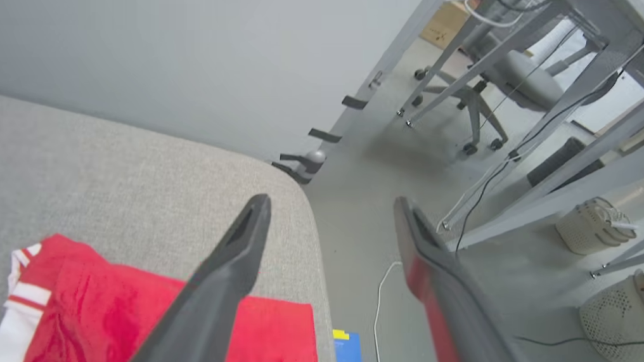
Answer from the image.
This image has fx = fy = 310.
Q: Which is closer to where the photo was taken from, point [190, 125] or the red jersey T-shirt at [75, 329]?
A: The red jersey T-shirt at [75, 329]
Q: Along the viewing direction, how far away is point [370, 70]? (in mm) No need to be exact. Don't use digits.
A: Five hundred seventeen millimetres
Q: camera to point [99, 101] distance pls
(in mm) No need to be exact. Don't use digits.
A: Five hundred three millimetres
